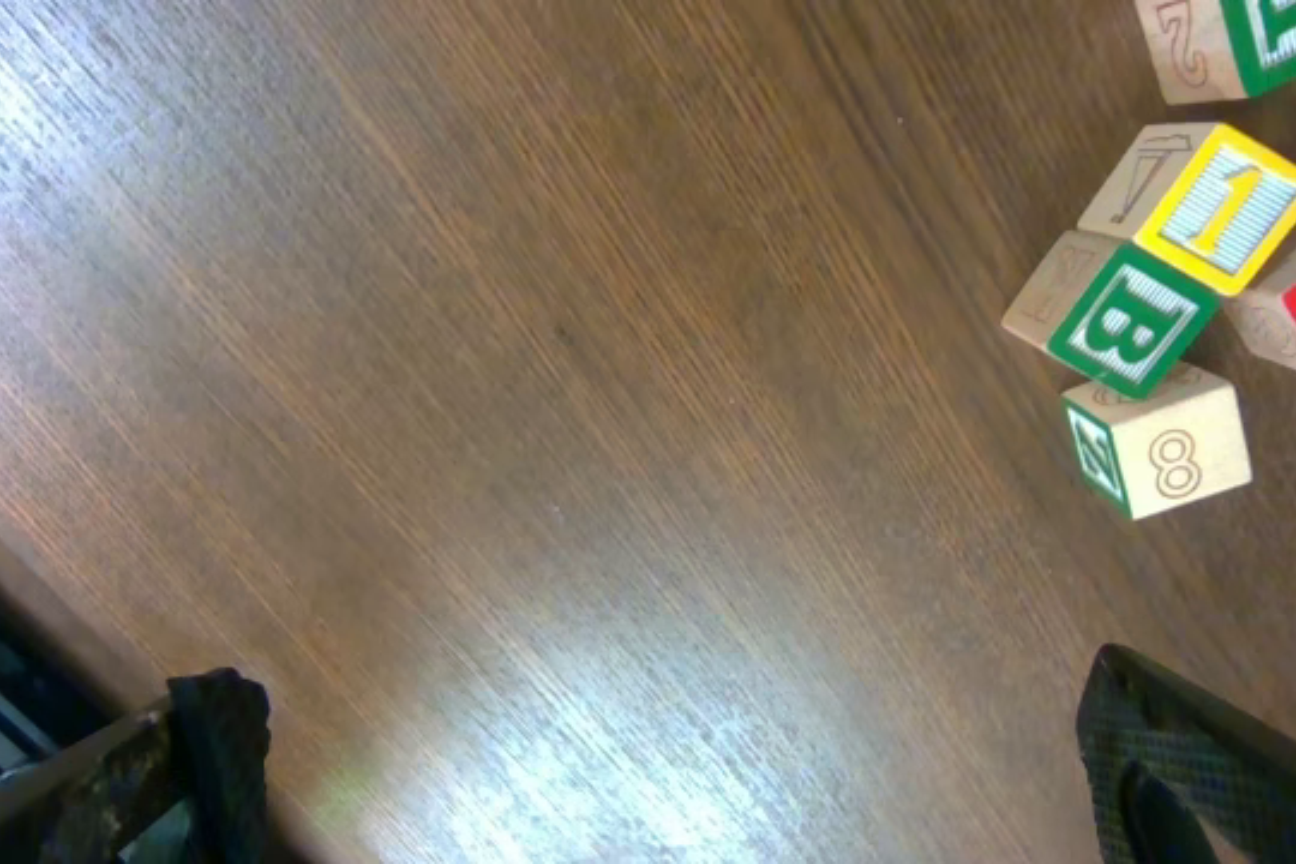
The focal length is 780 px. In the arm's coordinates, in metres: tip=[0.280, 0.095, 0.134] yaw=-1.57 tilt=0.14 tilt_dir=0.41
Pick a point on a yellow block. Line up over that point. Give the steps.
Yellow block: at (1242, 193)
Spot straight below the gripper: (674, 391)
Gap right in the picture: about 0.130 m
Gap up in the picture: about 0.059 m
Picture right, in the arm's axes = (cos(yaw), sin(yaw)) = (cos(-1.57), sin(-1.57)) = (0.001, -1.000)
Picture up, in the arm's axes = (-sin(yaw), cos(yaw)) = (1.000, 0.001)
Move = gap right * picture right + gap up * picture up = 0.130 * (0.001, -1.000) + 0.059 * (1.000, 0.001) = (0.059, -0.130) m
Target = tip + move = (0.280, 0.095) + (0.059, -0.130) = (0.339, -0.035) m
Length of the move = sqrt(0.059^2 + (-0.130)^2) = 0.143 m
Lined up before the move (within 0.02 m)? 0.143 >= 0.02, so no
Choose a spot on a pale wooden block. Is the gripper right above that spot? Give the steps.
Pale wooden block: at (1083, 253)
Spot straight below the gripper: (674, 391)
Gap right in the picture: about 0.103 m
Gap up in the picture: about 0.044 m
Picture right, in the arm's axes = (cos(yaw), sin(yaw)) = (cos(-1.57), sin(-1.57)) = (0.001, -1.000)
Picture up, in the arm's axes = (-sin(yaw), cos(yaw)) = (1.000, 0.001)
Move = gap right * picture right + gap up * picture up = 0.103 * (0.001, -1.000) + 0.044 * (1.000, 0.001) = (0.044, -0.103) m
Target = tip + move = (0.280, 0.095) + (0.044, -0.103) = (0.324, -0.008) m
Length of the move = sqrt(0.044^2 + (-0.103)^2) = 0.112 m
Lined up (within 0.02 m)? 0.112 >= 0.02, so no
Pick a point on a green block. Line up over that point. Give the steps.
Green block: at (1141, 313)
Spot straight below the gripper: (674, 391)
Gap right in the picture: about 0.113 m
Gap up in the picture: about 0.031 m
Picture right, in the arm's axes = (cos(yaw), sin(yaw)) = (cos(-1.57), sin(-1.57)) = (0.001, -1.000)
Picture up, in the arm's axes = (-sin(yaw), cos(yaw)) = (1.000, 0.001)
Move = gap right * picture right + gap up * picture up = 0.113 * (0.001, -1.000) + 0.031 * (1.000, 0.001) = (0.031, -0.113) m
Target = tip + move = (0.280, 0.095) + (0.031, -0.113) = (0.311, -0.018) m
Length of the move = sqrt(0.031^2 + (-0.113)^2) = 0.117 m
Lined up before the move (within 0.02 m)? 0.117 >= 0.02, so no
